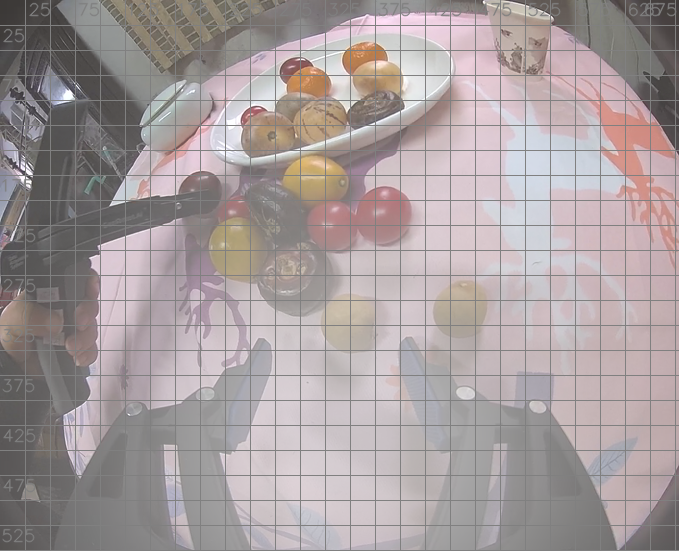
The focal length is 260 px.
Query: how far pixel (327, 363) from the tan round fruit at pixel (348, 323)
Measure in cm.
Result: 3.3 cm
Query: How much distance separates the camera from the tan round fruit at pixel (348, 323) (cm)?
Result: 11.8 cm
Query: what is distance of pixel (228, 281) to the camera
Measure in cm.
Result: 18.0 cm
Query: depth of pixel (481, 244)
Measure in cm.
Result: 12.8 cm
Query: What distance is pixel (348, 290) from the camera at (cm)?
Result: 14.6 cm
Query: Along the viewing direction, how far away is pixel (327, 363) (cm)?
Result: 13.5 cm
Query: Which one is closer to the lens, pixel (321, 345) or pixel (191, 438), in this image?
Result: pixel (191, 438)
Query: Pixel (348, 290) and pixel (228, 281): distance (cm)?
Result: 9.3 cm
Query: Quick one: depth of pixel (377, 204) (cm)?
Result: 13.3 cm
